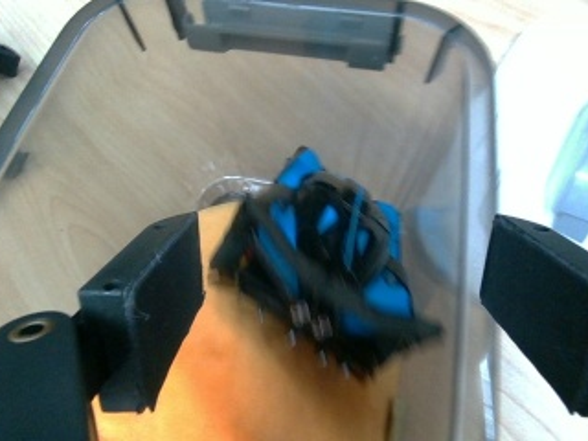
Input: Distance of point (467,215) from the lens?
Output: 12.0cm.
Input: How far from point (217,35) is point (52,237)?
Output: Looks like 15.6cm.
Input: What is the direct line distance between point (467,215) and point (208,114)?
Output: It's about 21.9cm.
Input: What's the distance from my viewpoint to point (56,78)?
Output: About 15.3cm.
Input: Does point (52,237) lie beyond 40cm of the camera? (yes/no)
Output: no
Input: For point (217,35) and point (208,114), whose distance to the camera is larger?
Output: I'd go with point (208,114).
Input: Tell me the distance between the camera and point (125,22).
Output: About 17.9cm.
Input: I'd like to know the distance between point (125,22) and point (56,78).
Output: The distance is about 4.6cm.
